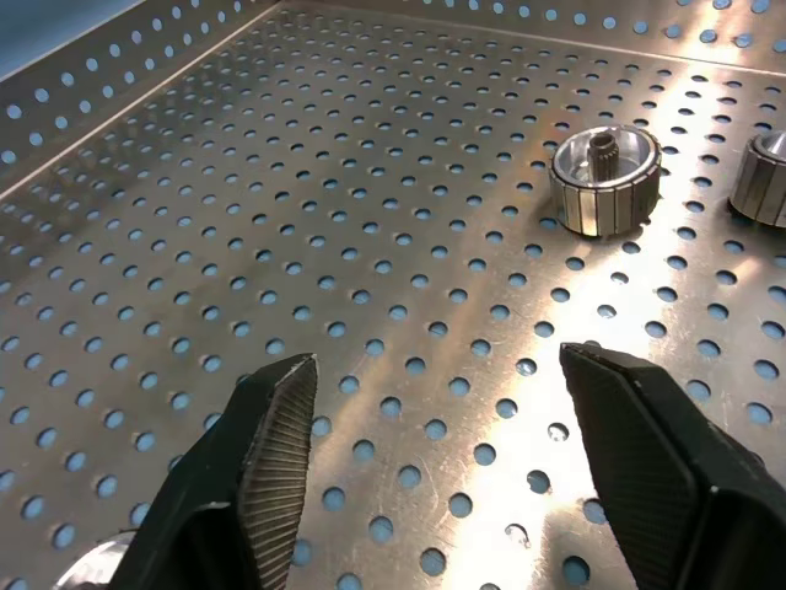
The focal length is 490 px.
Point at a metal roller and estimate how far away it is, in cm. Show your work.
Location: (607, 202)
Edges: (550, 180), (658, 180)
Size in pixels = 658 - 550 = 108 px
Real size ~ 4.1 cm
Depth = focal length * real size / size in pixels = 490 * 4.1 / 108 = 18.6 cm
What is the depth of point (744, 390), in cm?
16.0
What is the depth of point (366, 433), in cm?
17.2
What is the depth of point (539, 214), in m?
0.22
